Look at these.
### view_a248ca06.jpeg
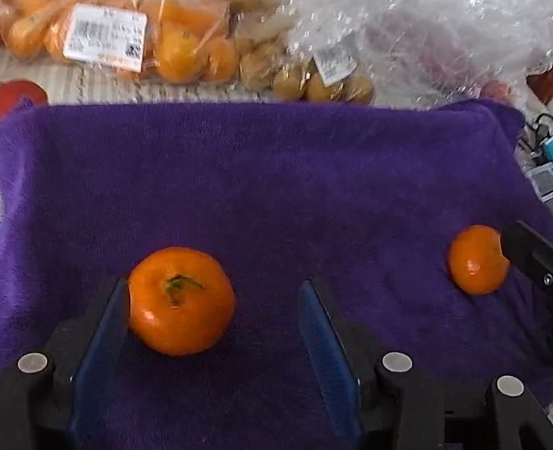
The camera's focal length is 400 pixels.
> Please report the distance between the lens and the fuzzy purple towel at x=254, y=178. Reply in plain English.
Approximately 217 mm.
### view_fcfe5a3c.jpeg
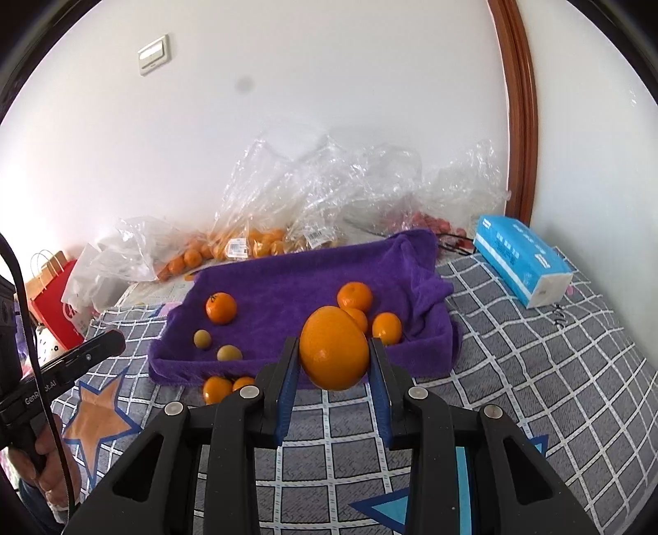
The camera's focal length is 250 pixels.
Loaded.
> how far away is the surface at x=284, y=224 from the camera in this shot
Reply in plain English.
Somewhere near 472 mm.
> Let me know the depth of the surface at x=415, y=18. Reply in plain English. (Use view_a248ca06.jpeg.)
245 mm or so.
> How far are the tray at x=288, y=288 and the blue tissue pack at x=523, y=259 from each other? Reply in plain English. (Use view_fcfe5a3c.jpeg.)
Roughly 326 mm.
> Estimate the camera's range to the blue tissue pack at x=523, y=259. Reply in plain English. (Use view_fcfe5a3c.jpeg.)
254 mm.
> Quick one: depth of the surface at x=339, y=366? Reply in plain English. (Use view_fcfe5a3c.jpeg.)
Depth: 100 mm.
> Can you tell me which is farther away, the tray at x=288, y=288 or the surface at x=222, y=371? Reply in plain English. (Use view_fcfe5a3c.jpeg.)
The tray at x=288, y=288 is more distant.
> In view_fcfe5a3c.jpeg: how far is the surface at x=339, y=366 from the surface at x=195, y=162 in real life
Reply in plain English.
roughly 548 mm
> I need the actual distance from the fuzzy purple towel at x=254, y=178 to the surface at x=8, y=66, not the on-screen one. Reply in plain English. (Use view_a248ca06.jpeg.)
The distance is about 185 mm.
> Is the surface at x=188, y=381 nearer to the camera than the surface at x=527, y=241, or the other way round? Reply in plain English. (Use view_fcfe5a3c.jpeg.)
The surface at x=188, y=381 is nearer.
